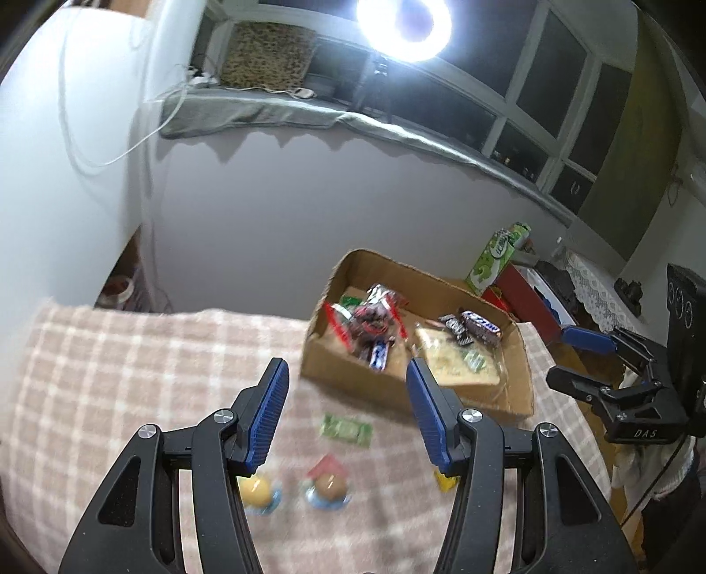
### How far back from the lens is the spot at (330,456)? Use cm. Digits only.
21

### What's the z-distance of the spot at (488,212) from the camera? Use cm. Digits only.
79

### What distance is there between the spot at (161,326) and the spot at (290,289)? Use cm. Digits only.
58

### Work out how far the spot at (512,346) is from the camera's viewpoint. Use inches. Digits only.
13

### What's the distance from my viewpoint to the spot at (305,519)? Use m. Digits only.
0.16

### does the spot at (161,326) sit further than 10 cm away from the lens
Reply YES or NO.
YES

